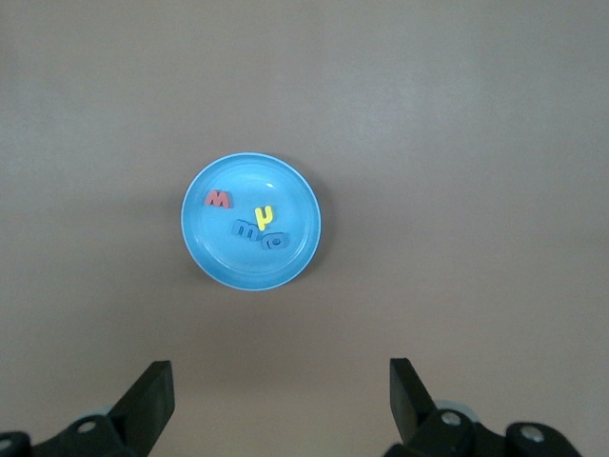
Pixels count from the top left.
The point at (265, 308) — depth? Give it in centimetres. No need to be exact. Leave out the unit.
57
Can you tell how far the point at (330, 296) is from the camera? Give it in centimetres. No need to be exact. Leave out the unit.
56
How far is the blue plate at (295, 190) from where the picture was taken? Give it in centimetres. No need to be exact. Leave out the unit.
52
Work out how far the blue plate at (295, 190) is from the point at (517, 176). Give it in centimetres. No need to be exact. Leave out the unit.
31
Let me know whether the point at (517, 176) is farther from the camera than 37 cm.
Yep.
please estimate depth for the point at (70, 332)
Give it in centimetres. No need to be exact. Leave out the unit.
59
